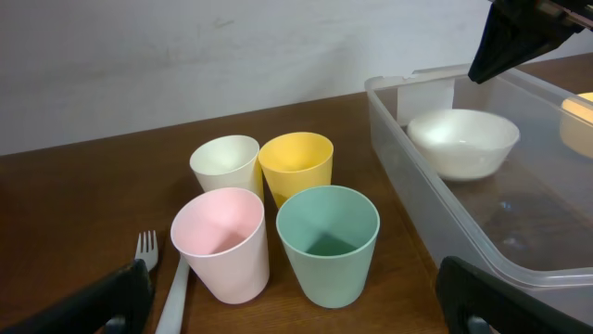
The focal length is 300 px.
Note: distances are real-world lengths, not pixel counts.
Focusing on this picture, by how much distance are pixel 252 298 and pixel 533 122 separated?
0.366m

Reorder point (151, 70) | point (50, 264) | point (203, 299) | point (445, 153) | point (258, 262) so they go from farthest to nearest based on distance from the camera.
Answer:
1. point (151, 70)
2. point (50, 264)
3. point (445, 153)
4. point (203, 299)
5. point (258, 262)

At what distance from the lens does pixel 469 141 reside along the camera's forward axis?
1.273 feet

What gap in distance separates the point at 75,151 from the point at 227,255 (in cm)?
52.0

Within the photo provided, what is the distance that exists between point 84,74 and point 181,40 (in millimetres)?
185

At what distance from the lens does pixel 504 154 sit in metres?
0.307

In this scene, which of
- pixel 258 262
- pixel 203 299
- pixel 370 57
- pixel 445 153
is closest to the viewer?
pixel 258 262

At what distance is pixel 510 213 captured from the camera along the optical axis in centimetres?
31.4

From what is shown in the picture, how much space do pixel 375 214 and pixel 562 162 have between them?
24.5 cm

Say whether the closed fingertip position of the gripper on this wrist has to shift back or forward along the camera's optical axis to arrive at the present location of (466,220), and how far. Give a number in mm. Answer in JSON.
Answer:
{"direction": "forward", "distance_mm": 100}

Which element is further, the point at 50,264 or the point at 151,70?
the point at 151,70

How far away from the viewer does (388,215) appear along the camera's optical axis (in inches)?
13.16

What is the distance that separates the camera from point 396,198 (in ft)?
1.164

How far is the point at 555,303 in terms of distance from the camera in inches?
6.99

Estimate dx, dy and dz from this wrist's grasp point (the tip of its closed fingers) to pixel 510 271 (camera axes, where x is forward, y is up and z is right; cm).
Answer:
(7.0, -2.4, 11.9)

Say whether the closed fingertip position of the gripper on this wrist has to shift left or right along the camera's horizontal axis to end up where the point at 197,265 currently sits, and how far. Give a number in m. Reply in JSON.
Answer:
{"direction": "left", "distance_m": 0.073}

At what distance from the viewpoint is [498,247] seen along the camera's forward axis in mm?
283

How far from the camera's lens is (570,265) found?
0.260 metres

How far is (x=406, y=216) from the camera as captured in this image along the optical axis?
0.329m

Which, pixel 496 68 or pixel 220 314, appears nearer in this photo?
pixel 220 314

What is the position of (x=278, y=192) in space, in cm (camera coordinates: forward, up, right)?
(30.8, -2.5, -2.0)

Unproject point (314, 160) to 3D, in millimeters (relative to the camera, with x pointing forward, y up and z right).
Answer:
(341, 9, 19)

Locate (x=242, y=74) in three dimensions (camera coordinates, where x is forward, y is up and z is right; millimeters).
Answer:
(573, 178, -106)

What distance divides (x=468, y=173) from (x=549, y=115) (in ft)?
0.365

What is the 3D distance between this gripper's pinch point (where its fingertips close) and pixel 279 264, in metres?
0.213

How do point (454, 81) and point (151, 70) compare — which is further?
point (151, 70)

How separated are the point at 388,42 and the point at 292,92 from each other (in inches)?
8.26
